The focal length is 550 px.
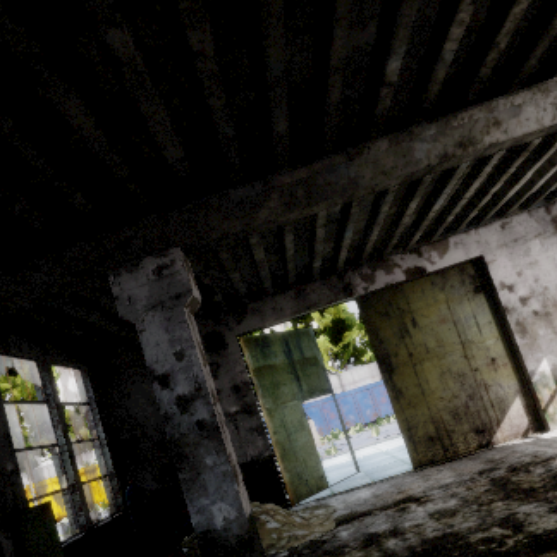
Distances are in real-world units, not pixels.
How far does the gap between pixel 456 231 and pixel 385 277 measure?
5.64ft

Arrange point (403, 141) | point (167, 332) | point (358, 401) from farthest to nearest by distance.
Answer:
point (358, 401) → point (403, 141) → point (167, 332)

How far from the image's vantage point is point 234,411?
11.5 meters

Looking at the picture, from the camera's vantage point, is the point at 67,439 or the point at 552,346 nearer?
the point at 67,439

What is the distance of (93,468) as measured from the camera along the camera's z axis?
30.3 meters

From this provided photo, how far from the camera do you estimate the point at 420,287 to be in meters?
12.3

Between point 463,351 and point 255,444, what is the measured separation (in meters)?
4.88

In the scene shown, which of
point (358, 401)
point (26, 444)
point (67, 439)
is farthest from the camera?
point (26, 444)

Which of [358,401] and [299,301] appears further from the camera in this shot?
[358,401]

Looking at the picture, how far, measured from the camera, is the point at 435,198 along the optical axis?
9466 mm

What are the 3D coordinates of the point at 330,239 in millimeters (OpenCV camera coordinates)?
(932, -640, 10233)

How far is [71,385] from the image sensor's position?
71266 millimetres

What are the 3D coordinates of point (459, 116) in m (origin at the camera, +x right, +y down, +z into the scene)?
(1.86, -1.63, 6.08)

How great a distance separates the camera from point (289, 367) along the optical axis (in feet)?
42.9

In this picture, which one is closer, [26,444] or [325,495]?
[325,495]

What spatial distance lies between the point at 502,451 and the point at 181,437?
7629 mm

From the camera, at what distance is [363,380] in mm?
38047

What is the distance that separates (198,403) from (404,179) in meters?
3.29

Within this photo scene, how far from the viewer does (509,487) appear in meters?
7.66

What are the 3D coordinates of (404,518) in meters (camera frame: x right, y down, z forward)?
(1.81, 3.45, 7.62)

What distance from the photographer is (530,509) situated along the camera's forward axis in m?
6.34

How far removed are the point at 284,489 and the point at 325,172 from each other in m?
7.70

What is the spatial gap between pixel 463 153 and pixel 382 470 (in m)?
9.48
